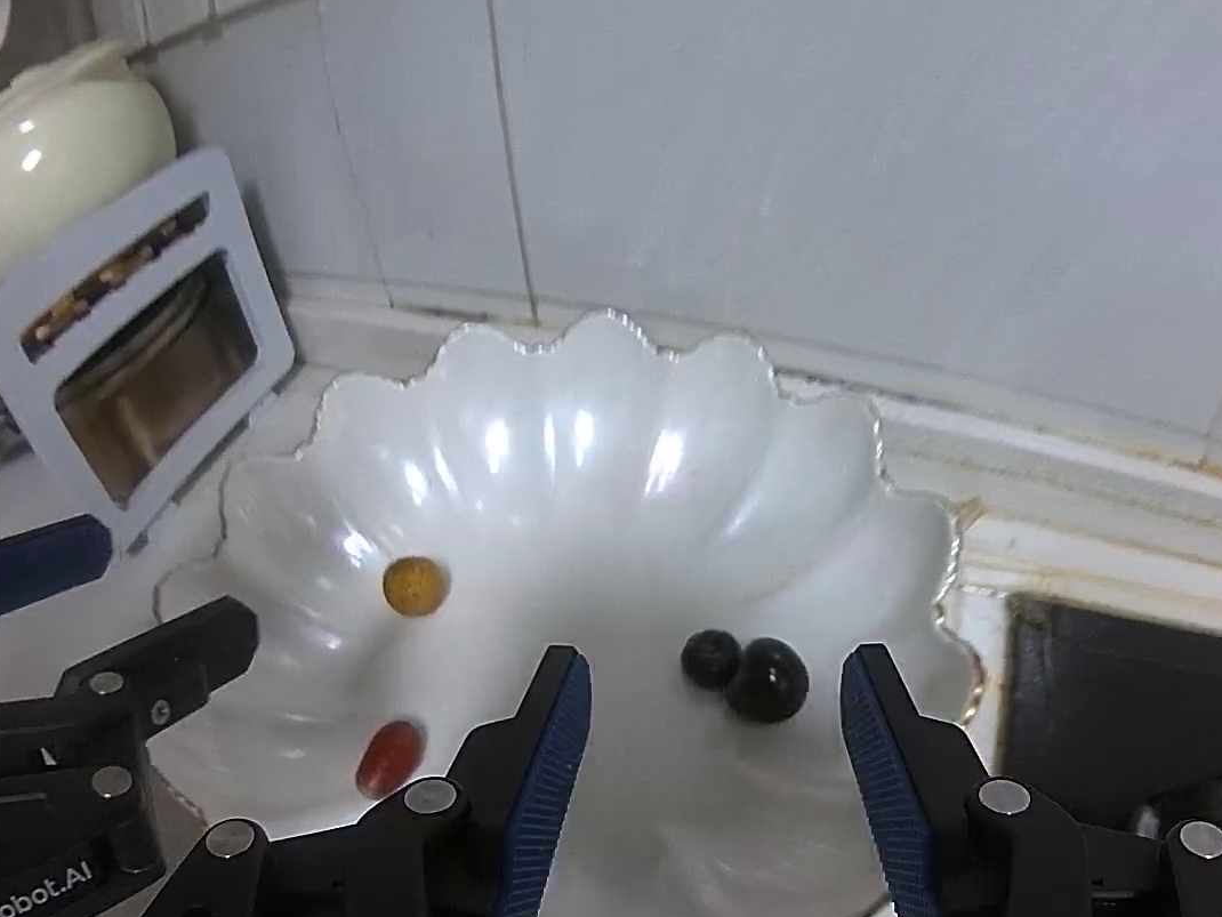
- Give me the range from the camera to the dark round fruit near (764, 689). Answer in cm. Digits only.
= 22.5
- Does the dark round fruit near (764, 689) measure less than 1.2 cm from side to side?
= No
